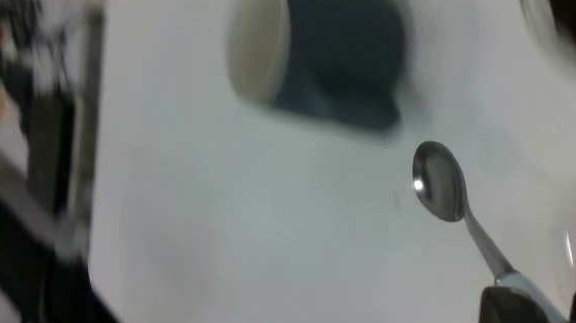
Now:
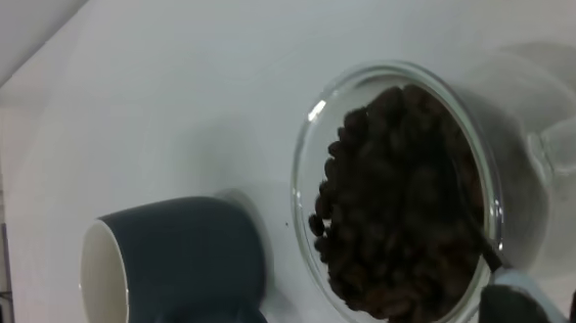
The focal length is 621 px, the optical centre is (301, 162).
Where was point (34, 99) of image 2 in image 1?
out of view
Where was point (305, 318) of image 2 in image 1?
[434, 113]
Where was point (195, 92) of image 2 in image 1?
out of view
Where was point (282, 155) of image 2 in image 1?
out of view
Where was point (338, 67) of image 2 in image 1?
out of view
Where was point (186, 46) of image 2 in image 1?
out of view
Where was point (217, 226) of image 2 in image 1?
[369, 8]
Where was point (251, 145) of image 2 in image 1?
out of view
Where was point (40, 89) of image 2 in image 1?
out of view
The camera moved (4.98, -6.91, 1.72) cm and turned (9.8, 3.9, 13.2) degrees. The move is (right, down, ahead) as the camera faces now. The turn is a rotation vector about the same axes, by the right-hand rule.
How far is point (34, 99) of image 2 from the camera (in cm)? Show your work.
Same point in image 1: out of view, so can't triangulate
Estimated depth ≈ 75.1 cm
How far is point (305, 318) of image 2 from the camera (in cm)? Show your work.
Same point in image 1: (434, 113)
Lens distortion: small
With the camera's turn undone = (434, 113) rotated by (-9.8, -3.9, -13.2) degrees = (388, 195)
Disparity in y = 195 - 318 = -123 px
Pixels from centre = 195 - 162 = 33 px
Depth = (focal length × move down - pixels from centre × move ahead) / disparity = (621 × (-6.91) - 33 × 1.72) / (-123) = (-4291.11 - 56.76) / (-123) = -4347.87 / (-123) = 35.3 cm
